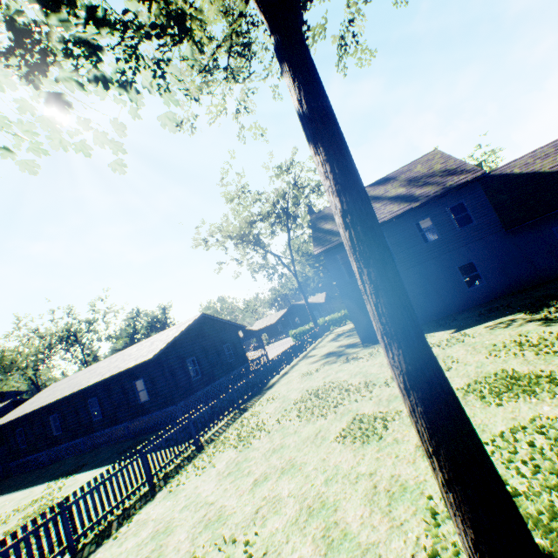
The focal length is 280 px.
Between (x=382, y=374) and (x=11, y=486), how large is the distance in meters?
26.7

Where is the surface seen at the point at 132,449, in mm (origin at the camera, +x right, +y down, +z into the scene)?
(-8281, 9608, 15727)

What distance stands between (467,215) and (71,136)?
19693 mm

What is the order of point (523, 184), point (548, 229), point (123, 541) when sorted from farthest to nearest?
point (523, 184)
point (548, 229)
point (123, 541)

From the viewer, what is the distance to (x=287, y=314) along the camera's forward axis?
64.2 meters

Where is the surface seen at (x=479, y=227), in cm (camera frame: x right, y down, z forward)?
(1191, -307, 1653)

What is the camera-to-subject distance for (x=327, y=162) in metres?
3.56

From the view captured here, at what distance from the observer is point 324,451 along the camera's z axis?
7012 mm

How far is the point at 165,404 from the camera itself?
1858 centimetres

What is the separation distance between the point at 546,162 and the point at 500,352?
17322 mm

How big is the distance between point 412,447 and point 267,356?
1057 inches

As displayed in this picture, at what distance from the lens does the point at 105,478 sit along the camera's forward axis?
835 cm

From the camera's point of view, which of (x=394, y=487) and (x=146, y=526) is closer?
(x=394, y=487)

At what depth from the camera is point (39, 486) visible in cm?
1627

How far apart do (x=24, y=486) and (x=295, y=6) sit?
27796 mm

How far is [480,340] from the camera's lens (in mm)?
10352

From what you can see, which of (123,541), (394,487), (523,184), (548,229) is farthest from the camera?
(523,184)

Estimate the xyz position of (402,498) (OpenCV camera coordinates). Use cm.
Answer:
(200, 356, 453)

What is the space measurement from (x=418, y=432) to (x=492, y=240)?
17.5 metres

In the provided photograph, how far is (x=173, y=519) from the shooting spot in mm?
6730

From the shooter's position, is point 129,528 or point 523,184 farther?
point 523,184

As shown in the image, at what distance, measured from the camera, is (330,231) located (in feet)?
69.6

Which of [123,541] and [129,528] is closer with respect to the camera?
[123,541]
